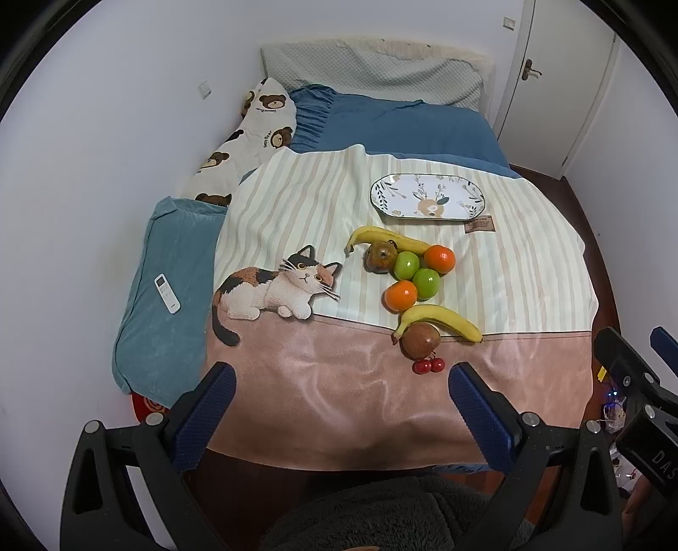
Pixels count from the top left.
**Question:** 80 cm — is point (327, 317) closer than that to the camera? True or false?
**Answer:** true

**Question:** Checking: how far is point (463, 219) from my camera right now?
**Answer:** 49.8 cm

**Question:** From this vantage point, how far off is point (253, 429)?
**Answer:** 33.9 cm

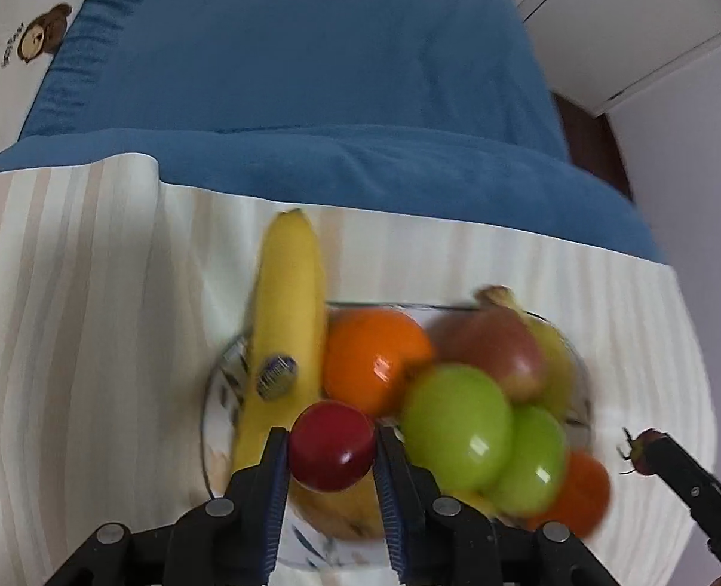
**Question:** 11 cm — is point (85, 258) closer than that to the camera? True or false?
**Answer:** false

**Question:** Checking: how far is point (423, 336) from my camera right now?
**Answer:** 18.5 cm

**Question:** From this vantage point, how far off is point (172, 340)?
**Answer:** 16.2 cm

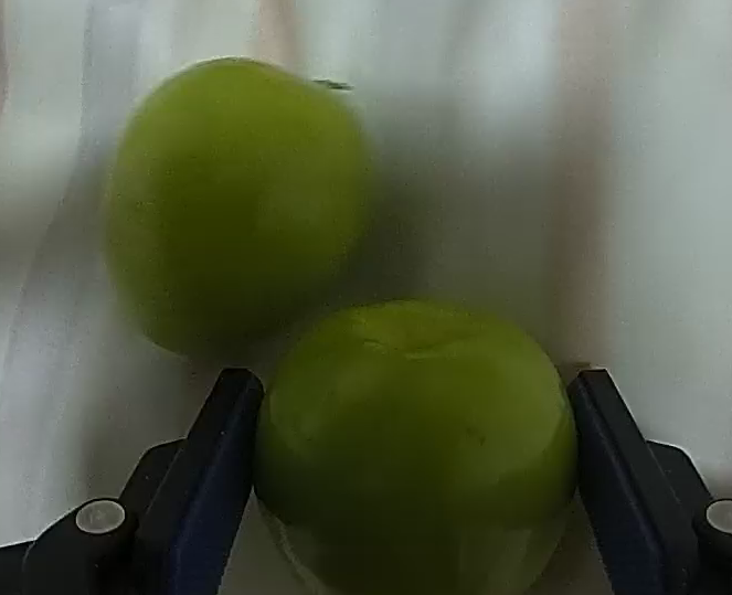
**Question:** 23 cm — is point (587, 55) closer than that to the camera? True or false?
**Answer:** true

**Question:** Checking: how far is point (385, 199) from my camera right now?
**Answer:** 12.8 cm

**Question:** From this vantage point, how far off is point (647, 436)?
**Answer:** 10.6 cm

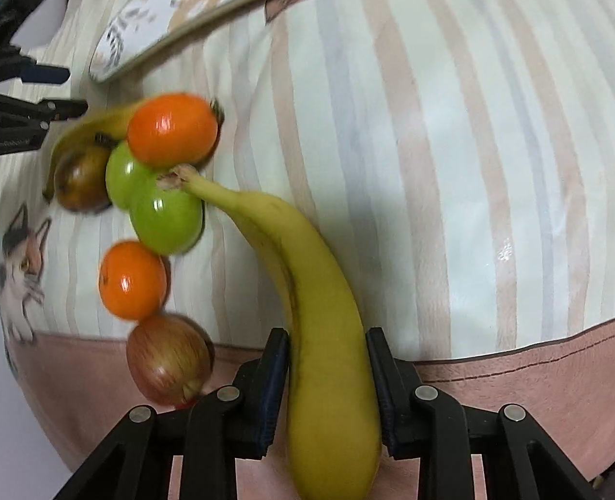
**Question:** 9 cm — is point (334, 165) closer than that to the camera? True or false?
**Answer:** false

**Question:** Checking: how far is point (383, 291) from my camera right now?
**Answer:** 12.9 cm

**Question:** From this vantage point, how far off is point (168, 239)?
**Answer:** 15.0 cm

